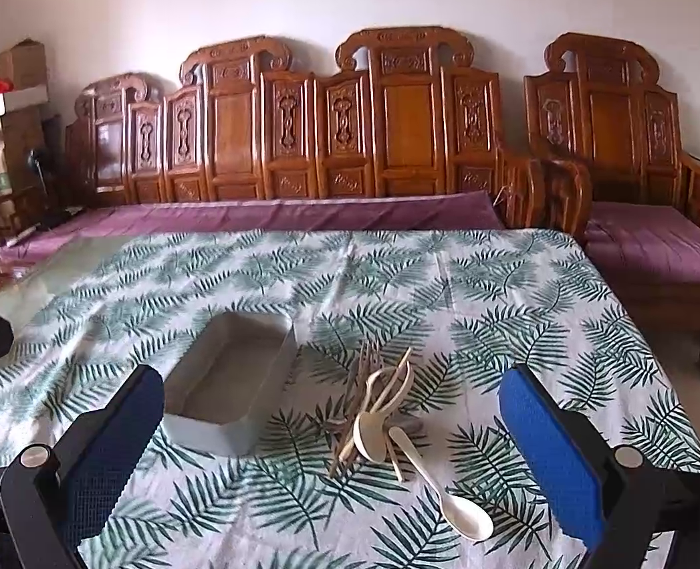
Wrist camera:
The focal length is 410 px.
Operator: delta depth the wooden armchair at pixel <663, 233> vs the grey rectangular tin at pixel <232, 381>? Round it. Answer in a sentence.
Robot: The camera's distance to the wooden armchair at pixel <663, 233> is greater than its distance to the grey rectangular tin at pixel <232, 381> by 20 inches.
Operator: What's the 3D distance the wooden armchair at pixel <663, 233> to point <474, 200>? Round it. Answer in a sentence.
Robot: The real-world distance between the wooden armchair at pixel <663, 233> and point <474, 200> is approximately 27 inches.
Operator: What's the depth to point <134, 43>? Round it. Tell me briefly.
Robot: The range from the camera to point <134, 43> is 59 inches.
